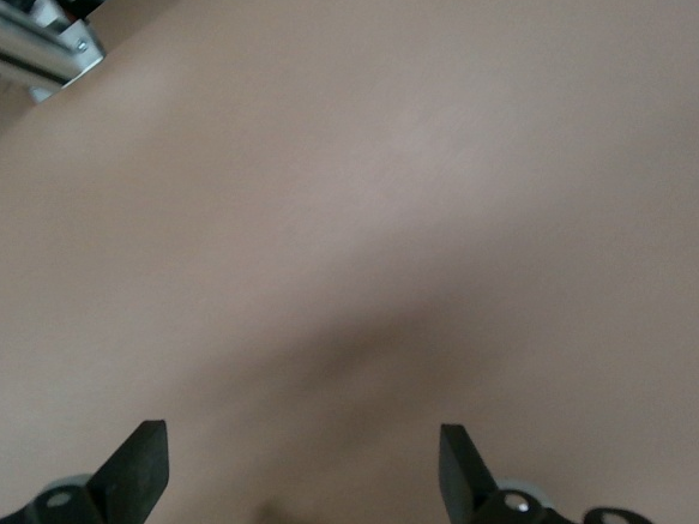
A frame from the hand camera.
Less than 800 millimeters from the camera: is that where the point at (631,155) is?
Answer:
yes
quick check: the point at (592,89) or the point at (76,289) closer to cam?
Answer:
The point at (592,89) sits closer.
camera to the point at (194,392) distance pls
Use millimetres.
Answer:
The camera is 432 millimeters from the point at (194,392).
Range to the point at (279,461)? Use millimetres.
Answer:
Close to 430 millimeters.
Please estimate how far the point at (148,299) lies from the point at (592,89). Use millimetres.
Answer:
It comes to 424 millimeters.
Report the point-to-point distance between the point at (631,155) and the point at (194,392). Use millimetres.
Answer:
roughly 431 millimeters
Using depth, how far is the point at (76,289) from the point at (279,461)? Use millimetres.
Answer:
253 millimeters or so.
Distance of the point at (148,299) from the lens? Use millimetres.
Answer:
Roughly 428 millimeters from the viewpoint.
